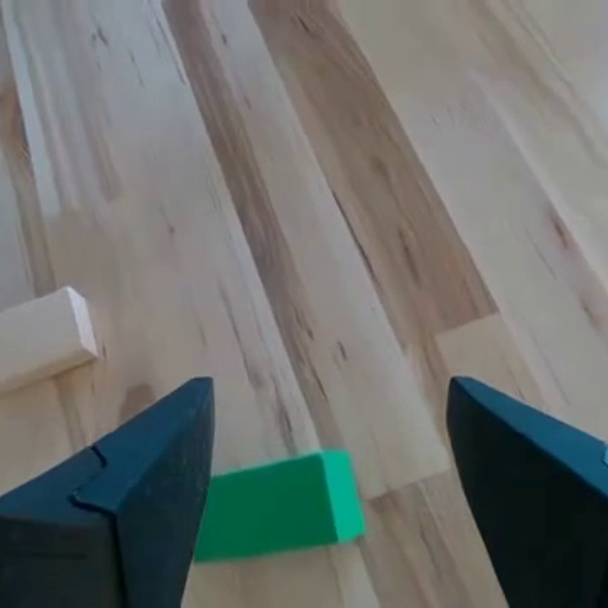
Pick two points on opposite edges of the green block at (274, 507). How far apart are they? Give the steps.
Physical span ≈ 2.9 cm
Edge pixels: (268, 463), (281, 550)
Span in pixels = √((281 − 268)² + (550 − 463)²) = 88 px
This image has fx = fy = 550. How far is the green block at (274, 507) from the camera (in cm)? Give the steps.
Distance from the camera = focal length × physical span / span in pixels = 550 × 2.9 / 88 = 18.1 cm
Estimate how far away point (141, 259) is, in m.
0.249
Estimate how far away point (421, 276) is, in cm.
23.5
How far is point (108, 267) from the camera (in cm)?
25.0
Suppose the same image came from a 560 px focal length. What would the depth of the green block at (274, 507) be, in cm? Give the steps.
Distance from the camera = focal length × physical span / span in pixels = 560 × 2.9 / 88 = 18.5 cm
